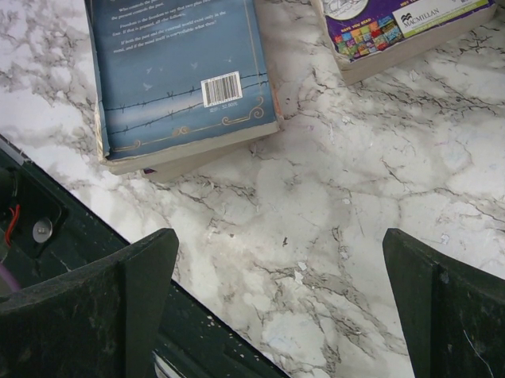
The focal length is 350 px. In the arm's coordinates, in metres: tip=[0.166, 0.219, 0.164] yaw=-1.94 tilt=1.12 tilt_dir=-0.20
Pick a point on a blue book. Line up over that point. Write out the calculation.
Blue book: pixel (186, 103)
Going straight down, the gripper lands at: (344, 251)
Gap right in the image ≈ -0.100 m
Gap up in the image ≈ 0.111 m
Image right, in the arm's axes = (cos(yaw), sin(yaw)) = (cos(-1.94), sin(-1.94)) = (-0.361, -0.933)
Image up, in the arm's axes = (-sin(yaw), cos(yaw)) = (0.933, -0.361)
Move = gap right * image right + gap up * image up = -0.100 * (-0.361, -0.933) + 0.111 * (0.933, -0.361) = (0.140, 0.053) m
Goal = tip + move = (0.166, 0.219) + (0.140, 0.053) = (0.306, 0.272) m
Distance to move = sqrt(0.140^2 + 0.053^2) = 0.150 m
Already lined up (within 0.02 m)? 0.150 >= 0.02, so no
